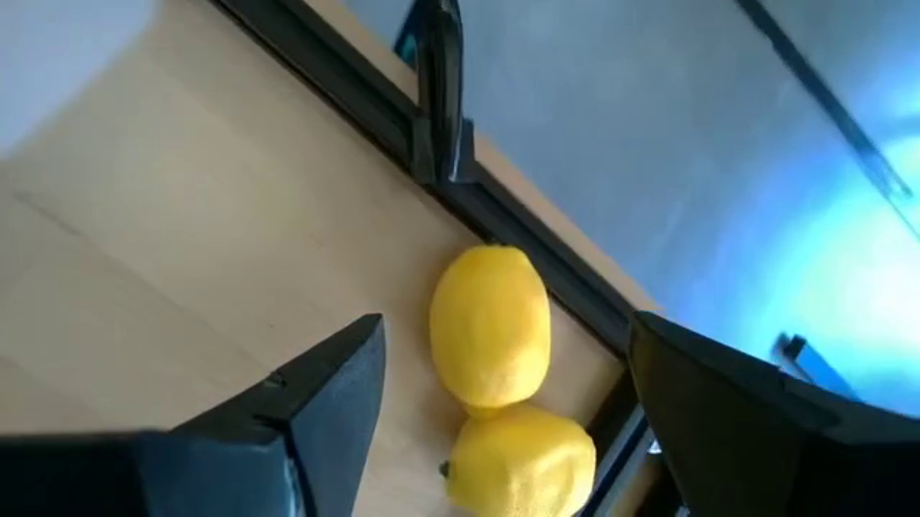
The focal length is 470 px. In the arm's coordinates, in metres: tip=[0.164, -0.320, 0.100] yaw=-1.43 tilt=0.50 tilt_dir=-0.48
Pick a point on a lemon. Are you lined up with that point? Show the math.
Lemon: at (490, 303)
Where the gripper would land: (412, 306)
Error right in the picture ≈ 0.025 m
Error up in the picture ≈ 0.003 m
Picture right, in the arm's axes = (cos(yaw), sin(yaw)) = (cos(-1.43), sin(-1.43)) = (0.140, -0.990)
Picture up, in the arm's axes = (-sin(yaw), cos(yaw)) = (0.990, 0.140)
Move = error right × picture right + error up × picture up = 0.025 × (0.140, -0.990) + 0.003 × (0.990, 0.140) = (0.006, -0.024) m
Goal = tip + move = (0.164, -0.320) + (0.006, -0.024) = (0.170, -0.344) m
Length of the move = √(0.006² + (-0.024)²) = 0.025 m
Lined up (within 0.02 m)? 0.025 ≥ 0.02, so no
